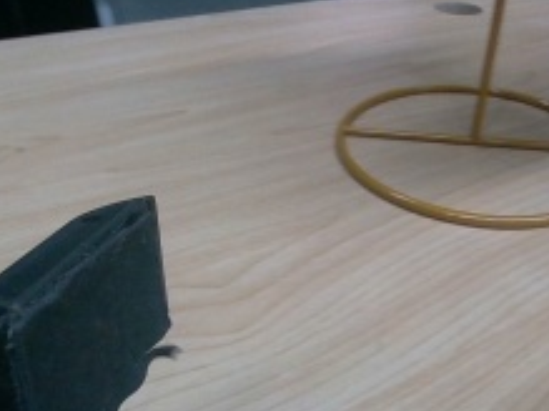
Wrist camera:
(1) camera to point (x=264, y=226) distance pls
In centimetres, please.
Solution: Approx. 25 centimetres.
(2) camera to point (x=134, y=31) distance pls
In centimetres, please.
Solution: Approx. 50 centimetres.
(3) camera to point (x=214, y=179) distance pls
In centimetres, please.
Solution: Approx. 29 centimetres.
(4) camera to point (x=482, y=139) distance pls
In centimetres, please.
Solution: Approx. 30 centimetres.
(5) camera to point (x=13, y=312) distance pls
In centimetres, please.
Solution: Approx. 7 centimetres.
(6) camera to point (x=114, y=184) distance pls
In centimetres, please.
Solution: Approx. 29 centimetres.
